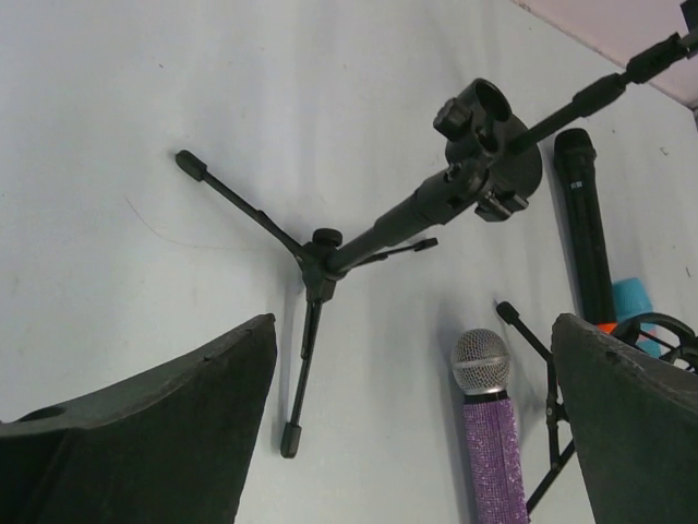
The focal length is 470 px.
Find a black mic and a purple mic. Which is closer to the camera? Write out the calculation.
Black mic: at (576, 155), depth ≈ 54.1 cm
Purple mic: at (480, 357), depth ≈ 37.6 cm
Depths: 37.6 < 54.1
Answer: purple mic
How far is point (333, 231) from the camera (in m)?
0.34
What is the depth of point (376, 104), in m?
0.44
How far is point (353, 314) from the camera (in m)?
0.37
